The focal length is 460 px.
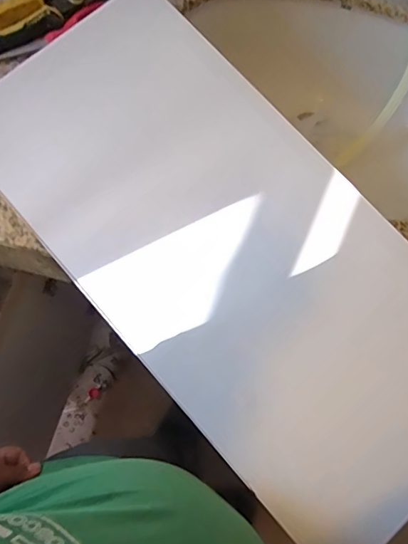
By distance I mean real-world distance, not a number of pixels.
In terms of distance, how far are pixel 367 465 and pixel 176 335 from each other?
0.239 m

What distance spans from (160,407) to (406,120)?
1003mm

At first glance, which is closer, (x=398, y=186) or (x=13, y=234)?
(x=13, y=234)

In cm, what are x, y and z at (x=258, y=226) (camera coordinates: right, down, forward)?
(6.2, -5.0, 50.2)

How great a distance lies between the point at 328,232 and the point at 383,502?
0.934 ft

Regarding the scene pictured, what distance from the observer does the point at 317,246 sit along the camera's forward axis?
0.496 m

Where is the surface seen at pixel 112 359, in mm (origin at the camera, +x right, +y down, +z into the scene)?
(-265, 260, 1385)

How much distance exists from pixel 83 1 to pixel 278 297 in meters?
0.468

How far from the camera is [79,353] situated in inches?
49.93

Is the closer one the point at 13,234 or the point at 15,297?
the point at 13,234

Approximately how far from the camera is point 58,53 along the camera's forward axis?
1.807 feet

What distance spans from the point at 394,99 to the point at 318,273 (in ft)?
1.171

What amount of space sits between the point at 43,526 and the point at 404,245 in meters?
0.419

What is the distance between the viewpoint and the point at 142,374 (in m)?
1.348

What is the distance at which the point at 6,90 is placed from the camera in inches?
21.65

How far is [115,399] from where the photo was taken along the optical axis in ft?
4.431

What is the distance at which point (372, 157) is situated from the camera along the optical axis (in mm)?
734

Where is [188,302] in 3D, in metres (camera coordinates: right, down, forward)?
(-0.014, 0.034, 0.495)

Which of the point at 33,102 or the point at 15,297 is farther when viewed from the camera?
the point at 15,297

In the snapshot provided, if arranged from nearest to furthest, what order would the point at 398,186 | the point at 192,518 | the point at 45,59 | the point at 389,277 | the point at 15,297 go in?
the point at 192,518 → the point at 389,277 → the point at 45,59 → the point at 398,186 → the point at 15,297

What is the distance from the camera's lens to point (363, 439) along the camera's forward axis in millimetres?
465

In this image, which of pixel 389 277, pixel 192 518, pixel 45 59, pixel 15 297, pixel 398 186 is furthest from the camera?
pixel 15 297

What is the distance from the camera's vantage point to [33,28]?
61.0cm
